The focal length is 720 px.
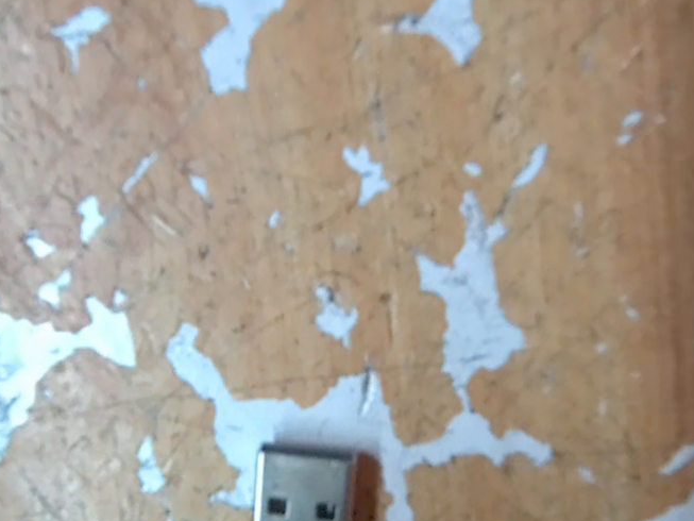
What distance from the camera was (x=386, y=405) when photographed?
92 millimetres

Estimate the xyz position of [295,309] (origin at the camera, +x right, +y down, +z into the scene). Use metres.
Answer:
(-0.007, 0.006, 0.091)

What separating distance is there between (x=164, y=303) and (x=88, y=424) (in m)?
0.019

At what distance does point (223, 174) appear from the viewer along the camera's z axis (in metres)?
0.091

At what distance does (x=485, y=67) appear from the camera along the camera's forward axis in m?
0.089

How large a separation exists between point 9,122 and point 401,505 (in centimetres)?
6.9

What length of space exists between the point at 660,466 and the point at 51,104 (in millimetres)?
88

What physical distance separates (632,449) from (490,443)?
1.8 cm

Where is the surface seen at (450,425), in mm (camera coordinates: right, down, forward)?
(13, 20, 92)

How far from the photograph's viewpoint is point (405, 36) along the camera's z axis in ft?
0.292

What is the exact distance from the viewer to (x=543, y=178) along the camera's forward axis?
8.9cm

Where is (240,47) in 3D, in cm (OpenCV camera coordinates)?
(-1.3, -2.4, 9.0)

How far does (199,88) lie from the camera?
0.090m

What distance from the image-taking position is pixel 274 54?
0.294 feet

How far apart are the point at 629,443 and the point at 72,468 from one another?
7.3 centimetres

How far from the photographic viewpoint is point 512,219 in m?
0.090

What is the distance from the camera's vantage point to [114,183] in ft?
0.299

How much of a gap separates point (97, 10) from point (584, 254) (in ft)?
0.216
